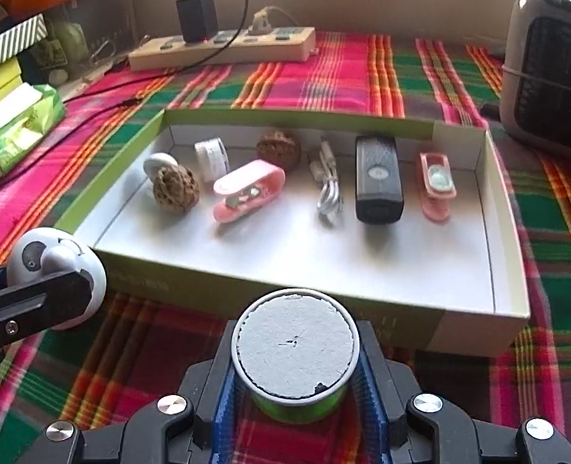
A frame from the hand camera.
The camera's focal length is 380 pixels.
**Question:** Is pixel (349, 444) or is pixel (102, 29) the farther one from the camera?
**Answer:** pixel (102, 29)

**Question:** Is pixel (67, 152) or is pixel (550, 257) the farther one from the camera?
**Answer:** pixel (67, 152)

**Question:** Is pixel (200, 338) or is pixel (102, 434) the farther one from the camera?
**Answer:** pixel (200, 338)

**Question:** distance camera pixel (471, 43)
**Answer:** 46.8 centimetres

